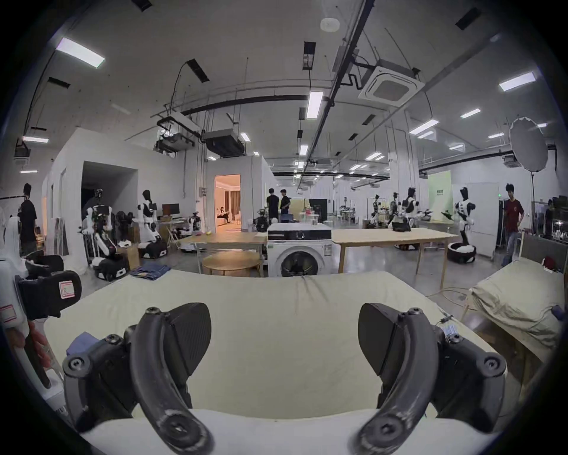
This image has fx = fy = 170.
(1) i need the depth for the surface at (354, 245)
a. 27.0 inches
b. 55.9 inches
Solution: b. 55.9 inches
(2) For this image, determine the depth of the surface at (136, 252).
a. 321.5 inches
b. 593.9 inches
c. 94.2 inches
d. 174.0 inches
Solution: c. 94.2 inches
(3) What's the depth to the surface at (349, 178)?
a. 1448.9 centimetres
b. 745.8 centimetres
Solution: b. 745.8 centimetres
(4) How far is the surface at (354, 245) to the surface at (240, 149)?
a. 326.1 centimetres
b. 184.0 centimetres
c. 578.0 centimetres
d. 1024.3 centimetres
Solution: c. 578.0 centimetres
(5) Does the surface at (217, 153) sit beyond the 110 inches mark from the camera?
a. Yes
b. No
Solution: a. Yes
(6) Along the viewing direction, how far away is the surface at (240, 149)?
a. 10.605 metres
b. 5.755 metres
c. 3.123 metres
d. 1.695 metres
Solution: b. 5.755 metres
